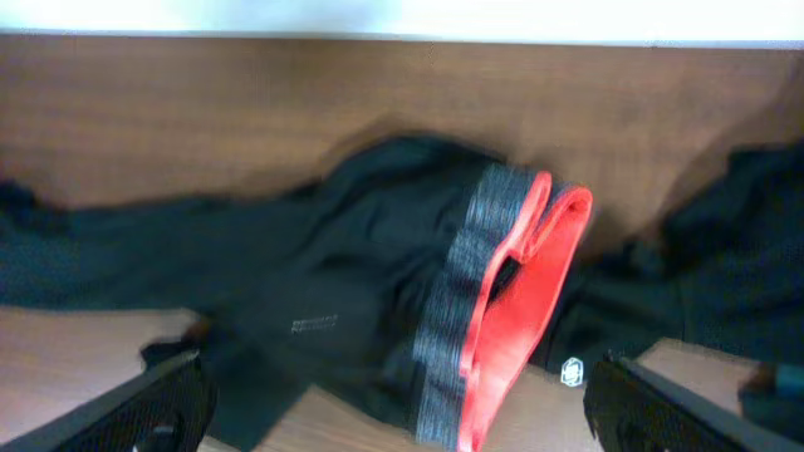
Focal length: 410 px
distance from camera to the dark garment at 707,290? approx. 11.3in
Which side would I find the dark garment at 707,290 on relative to my fingers, left or right? right
